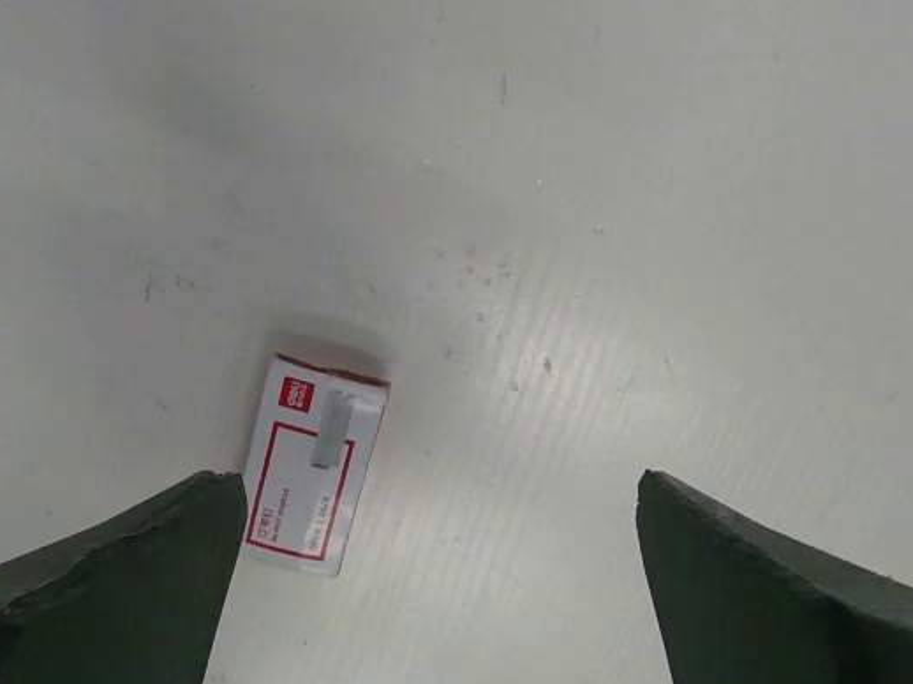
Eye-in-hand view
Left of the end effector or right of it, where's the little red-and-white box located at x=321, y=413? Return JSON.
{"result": "left"}
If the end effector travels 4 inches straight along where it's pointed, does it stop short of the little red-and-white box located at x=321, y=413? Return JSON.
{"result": false}
